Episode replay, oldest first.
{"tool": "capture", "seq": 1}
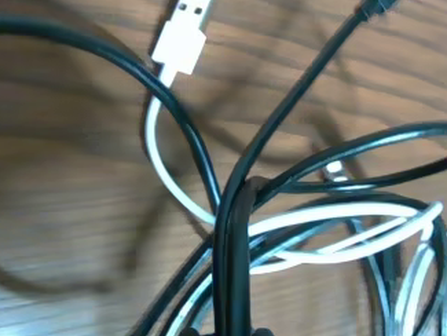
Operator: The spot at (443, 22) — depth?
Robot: 25.0 cm
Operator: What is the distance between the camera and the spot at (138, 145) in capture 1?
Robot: 15.1 cm
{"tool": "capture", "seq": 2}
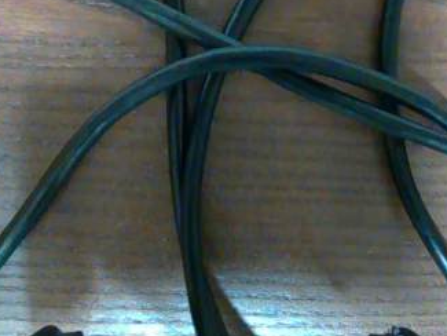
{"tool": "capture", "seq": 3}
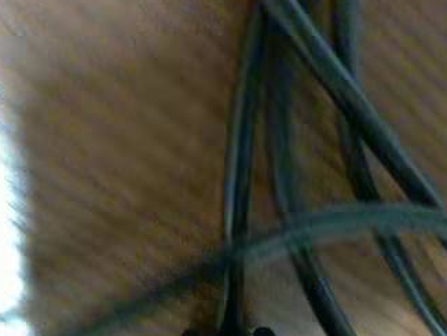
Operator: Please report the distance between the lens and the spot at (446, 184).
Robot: 9.7 cm
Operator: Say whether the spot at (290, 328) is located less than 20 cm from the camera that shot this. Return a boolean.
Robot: true
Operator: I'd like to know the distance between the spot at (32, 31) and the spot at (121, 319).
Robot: 5.5 cm
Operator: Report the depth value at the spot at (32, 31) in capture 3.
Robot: 7.4 cm
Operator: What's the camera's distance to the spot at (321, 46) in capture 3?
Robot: 8.2 cm
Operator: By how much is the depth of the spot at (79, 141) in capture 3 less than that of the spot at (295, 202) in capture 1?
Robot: 10.8 cm
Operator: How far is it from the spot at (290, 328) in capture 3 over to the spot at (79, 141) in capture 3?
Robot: 5.9 cm
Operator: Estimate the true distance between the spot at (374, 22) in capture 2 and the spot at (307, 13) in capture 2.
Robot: 1.7 cm
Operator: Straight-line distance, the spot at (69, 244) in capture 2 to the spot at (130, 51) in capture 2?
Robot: 4.8 cm
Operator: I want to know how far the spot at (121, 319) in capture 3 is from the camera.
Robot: 8.8 cm
